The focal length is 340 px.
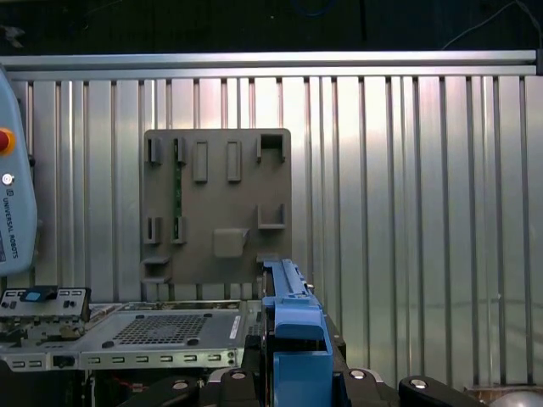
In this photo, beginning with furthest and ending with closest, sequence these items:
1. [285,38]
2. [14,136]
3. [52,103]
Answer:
1. [285,38]
2. [52,103]
3. [14,136]

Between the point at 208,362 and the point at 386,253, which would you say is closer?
the point at 208,362

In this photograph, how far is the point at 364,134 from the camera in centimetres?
48.4

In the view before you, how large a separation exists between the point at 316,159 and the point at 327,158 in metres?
0.02

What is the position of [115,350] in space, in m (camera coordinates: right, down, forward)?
(-0.143, 0.131, 0.305)

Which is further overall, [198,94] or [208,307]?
[198,94]

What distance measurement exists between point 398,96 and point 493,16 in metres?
1.28

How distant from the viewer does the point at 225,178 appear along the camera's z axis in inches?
18.36

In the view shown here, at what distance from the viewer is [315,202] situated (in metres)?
0.48

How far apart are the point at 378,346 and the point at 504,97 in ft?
1.34

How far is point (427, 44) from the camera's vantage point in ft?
4.39

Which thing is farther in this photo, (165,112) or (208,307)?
(165,112)

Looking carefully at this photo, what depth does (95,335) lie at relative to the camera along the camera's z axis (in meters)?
0.34

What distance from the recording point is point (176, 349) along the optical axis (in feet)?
1.00

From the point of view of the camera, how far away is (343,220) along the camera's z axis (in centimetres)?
48.1

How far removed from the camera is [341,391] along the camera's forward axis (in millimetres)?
107

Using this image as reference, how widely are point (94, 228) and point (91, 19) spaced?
1.24 meters

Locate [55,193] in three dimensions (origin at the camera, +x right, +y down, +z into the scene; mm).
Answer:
(-309, -20, 475)

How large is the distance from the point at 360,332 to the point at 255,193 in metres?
0.25

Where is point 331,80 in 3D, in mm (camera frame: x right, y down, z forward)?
(86, -185, 485)

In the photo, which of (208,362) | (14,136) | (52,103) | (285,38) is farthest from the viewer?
(285,38)

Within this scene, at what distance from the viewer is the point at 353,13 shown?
1.34 m

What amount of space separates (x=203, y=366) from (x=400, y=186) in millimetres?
353
